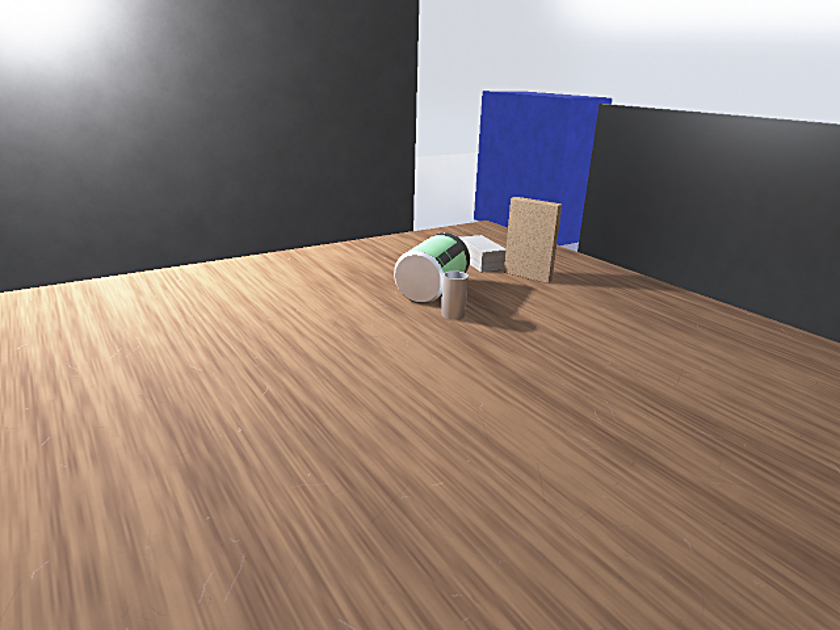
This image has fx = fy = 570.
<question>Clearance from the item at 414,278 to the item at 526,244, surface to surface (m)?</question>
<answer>0.081</answer>
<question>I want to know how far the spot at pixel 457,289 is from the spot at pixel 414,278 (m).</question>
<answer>0.074</answer>
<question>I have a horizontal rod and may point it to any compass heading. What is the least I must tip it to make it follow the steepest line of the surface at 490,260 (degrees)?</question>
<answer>90</answer>
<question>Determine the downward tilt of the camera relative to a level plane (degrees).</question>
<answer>24</answer>
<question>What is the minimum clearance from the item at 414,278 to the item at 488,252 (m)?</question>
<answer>0.057</answer>
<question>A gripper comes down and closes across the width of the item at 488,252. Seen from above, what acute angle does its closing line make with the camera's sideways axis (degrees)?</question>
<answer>23</answer>
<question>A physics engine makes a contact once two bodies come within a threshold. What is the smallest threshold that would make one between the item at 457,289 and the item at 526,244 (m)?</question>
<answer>0.175</answer>
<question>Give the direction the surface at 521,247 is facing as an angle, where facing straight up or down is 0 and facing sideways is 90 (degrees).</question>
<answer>90</answer>
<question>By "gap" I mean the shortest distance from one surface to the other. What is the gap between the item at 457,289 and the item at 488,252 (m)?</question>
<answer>0.162</answer>
